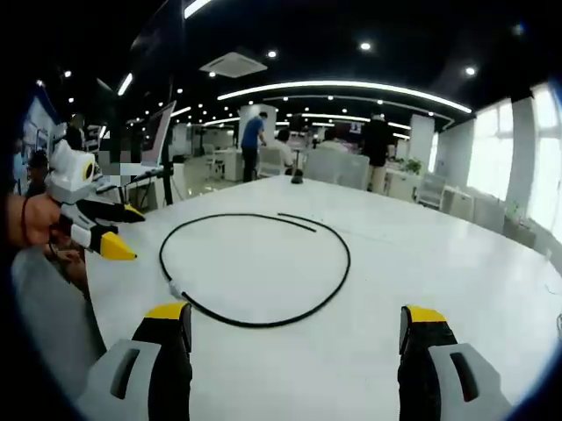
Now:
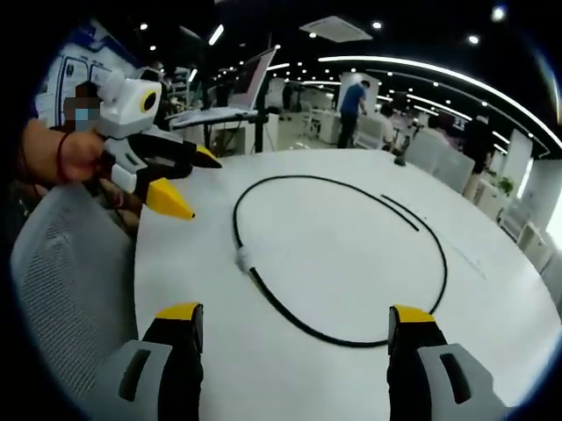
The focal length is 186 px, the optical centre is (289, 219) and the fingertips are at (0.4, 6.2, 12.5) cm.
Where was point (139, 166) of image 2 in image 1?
[90, 224]
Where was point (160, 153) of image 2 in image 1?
[98, 214]
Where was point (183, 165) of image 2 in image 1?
[117, 222]
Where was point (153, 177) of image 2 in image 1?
[103, 231]
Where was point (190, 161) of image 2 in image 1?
[121, 219]
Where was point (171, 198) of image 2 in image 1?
[118, 246]
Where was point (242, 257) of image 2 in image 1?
[174, 287]
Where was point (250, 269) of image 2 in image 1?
[182, 294]
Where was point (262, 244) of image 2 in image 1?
[187, 274]
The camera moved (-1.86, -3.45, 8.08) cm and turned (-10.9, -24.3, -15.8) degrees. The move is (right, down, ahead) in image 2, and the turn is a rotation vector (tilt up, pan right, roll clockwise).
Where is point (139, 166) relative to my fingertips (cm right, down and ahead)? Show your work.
Match in image 1: (90, 224)
Lens distortion: too large to triangulate
Estimated depth ≈ 14.1 cm
Right of the camera ≈ -15.7 cm
Down from the camera ≈ -5.5 cm
From the fingertips = (right, down, depth) − fingertips = (-15.7, -5.5, 14.1) − (0.4, 6.2, 12.5) = (-16.1, -11.7, 1.6) cm
Between the fingers? no
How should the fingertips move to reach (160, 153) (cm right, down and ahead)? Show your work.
Match in image 1: (98, 214)
Lens distortion: too large to triangulate
Estimated depth ≈ 20.0 cm
Right of the camera ≈ -18.0 cm
Down from the camera ≈ -9.2 cm
From the fingertips = (right, down, depth) − fingertips = (-18.0, -9.2, 20.0) − (0.4, 6.2, 12.5) = (-18.4, -15.4, 7.5) cm
Between the fingers? no
